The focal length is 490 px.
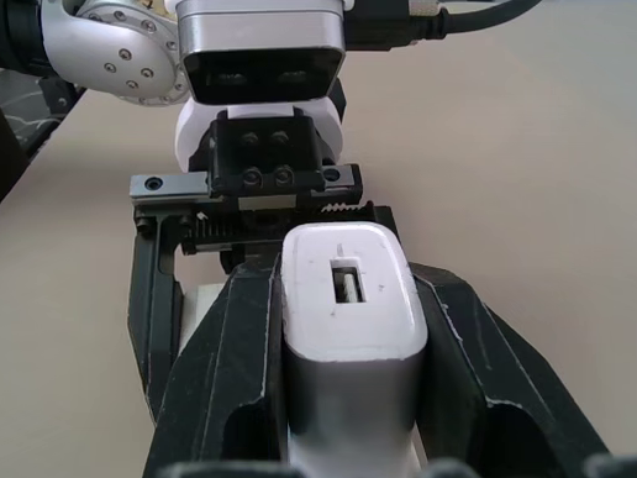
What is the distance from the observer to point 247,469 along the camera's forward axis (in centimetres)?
5.2

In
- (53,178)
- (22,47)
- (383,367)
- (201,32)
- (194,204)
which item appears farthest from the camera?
(53,178)

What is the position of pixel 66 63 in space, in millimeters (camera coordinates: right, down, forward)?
(-119, -83, 220)

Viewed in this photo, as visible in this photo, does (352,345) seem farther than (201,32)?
No

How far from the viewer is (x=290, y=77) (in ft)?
0.448

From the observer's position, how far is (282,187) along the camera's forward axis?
14.9 centimetres

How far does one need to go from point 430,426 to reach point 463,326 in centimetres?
1.7

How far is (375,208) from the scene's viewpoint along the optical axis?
163 mm

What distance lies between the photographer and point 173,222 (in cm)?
15.2

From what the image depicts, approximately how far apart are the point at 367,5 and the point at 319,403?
0.349 feet

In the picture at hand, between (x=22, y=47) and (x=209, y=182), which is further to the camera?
(x=22, y=47)

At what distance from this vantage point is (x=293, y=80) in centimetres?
14.0

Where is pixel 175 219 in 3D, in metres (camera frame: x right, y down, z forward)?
(-0.045, -0.006, 0.153)

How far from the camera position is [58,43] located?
0.213m

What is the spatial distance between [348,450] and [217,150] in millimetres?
104

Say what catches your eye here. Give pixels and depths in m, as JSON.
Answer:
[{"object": "charger", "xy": [351, 325], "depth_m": 0.075}]

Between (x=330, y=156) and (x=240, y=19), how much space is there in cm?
8.6

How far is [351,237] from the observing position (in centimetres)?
9.2
